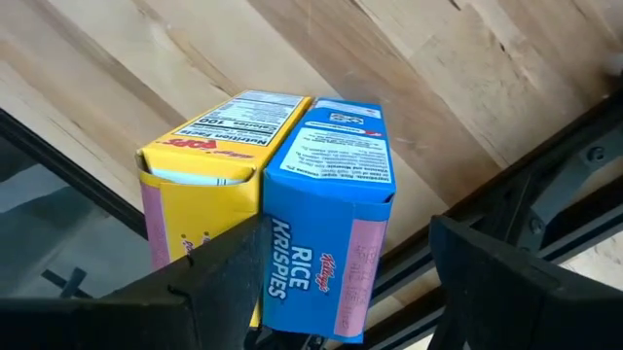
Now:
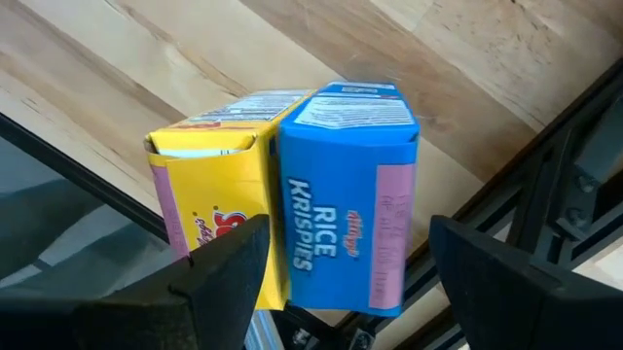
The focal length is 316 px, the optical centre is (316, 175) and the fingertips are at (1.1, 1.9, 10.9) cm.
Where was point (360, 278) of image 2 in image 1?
[328, 310]
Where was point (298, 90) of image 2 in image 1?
[289, 98]
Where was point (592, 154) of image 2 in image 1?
[546, 200]
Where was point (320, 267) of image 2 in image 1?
[293, 297]
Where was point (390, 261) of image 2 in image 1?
[357, 298]
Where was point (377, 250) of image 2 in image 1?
[345, 289]
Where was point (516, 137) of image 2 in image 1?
[482, 170]
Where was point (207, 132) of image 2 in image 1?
[205, 156]
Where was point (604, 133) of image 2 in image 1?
[559, 181]
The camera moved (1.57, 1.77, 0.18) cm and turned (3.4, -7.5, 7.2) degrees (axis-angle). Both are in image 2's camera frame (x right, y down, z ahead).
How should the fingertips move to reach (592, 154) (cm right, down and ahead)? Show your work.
Match in image 1: (546, 200)
Lens distortion: small
Corrected for the turn = (546, 200) rotated by (-3.4, 7.5, -7.2) degrees = (620, 188)
Disparity in y = 188 − 154 = 34 px
Pixels from centre = 188 − 175 = 13 px
Depth = (focal length × move down − pixels from centre × move ahead) / disparity = (316 × 1.77 − 13 × 0.18) / 34 = (559.32 − 2.34) / 34 = 556.98 / 34 = 16.4 cm
Right of the camera ≈ 14.5 cm
Down from the camera ≈ -1.1 cm
Offset = (right, down, depth) − fingertips = (14.5, -1.1, 16.4) − (1.1, 1.9, 10.9) = (13.4, -3.0, 5.5) cm
Between the fingers? no
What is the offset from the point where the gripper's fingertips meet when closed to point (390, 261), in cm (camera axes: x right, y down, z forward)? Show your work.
Match in image 1: (357, 298)
Lens distortion: small
Corrected for the turn = (357, 298) rotated by (-3.4, 7.5, -7.2) degrees = (419, 315)
Disparity in y = 315 − 261 = 54 px
Pixels from centre = 315 − 175 = 140 px
Depth = (focal length × move down − pixels from centre × move ahead) / disparity = (316 × 1.77 − 140 × 0.18) / 54 = (559.32 − 25.2) / 54 = 534.12 / 54 = 9.9 cm
Right of the camera = (x − centre x) × depth / focal length = (390 − 316) × 9.9 / 316 = 2.3 cm
Down from the camera = (y − centre y) × depth / focal length = (261 − 175) × 9.9 / 316 = 2.7 cm
Offset = (right, down, depth) − fingertips = (2.3, 2.7, 9.9) − (1.1, 1.9, 10.9) = (1.2, 0.8, -1.0) cm
Between the fingers? yes
